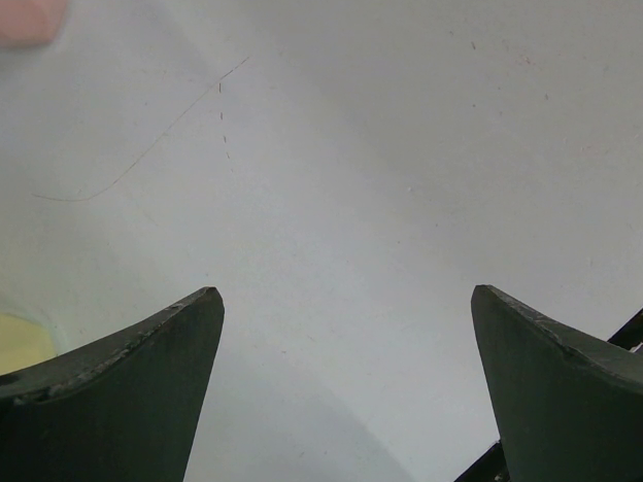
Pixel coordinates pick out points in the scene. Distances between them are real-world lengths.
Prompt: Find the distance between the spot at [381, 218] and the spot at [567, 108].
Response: around 154 mm

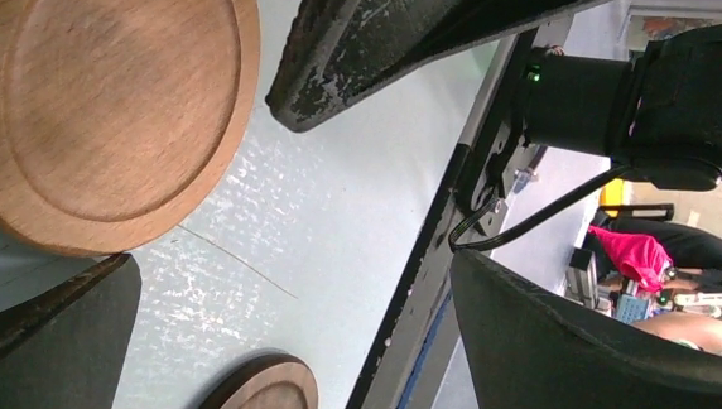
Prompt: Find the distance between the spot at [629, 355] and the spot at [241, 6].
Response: around 123 mm

